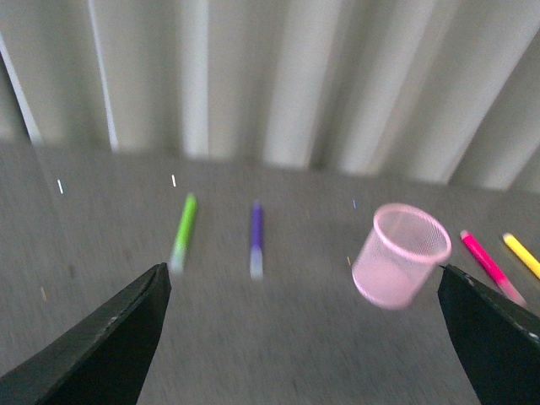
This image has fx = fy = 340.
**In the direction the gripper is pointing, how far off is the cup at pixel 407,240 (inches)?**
approximately 11.0 inches

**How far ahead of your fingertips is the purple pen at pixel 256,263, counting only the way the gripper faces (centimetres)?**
approximately 27.1 centimetres

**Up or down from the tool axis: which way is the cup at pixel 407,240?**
down

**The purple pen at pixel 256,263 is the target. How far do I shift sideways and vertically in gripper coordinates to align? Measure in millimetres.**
26 millimetres to the left / 218 millimetres down

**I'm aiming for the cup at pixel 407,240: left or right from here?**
right

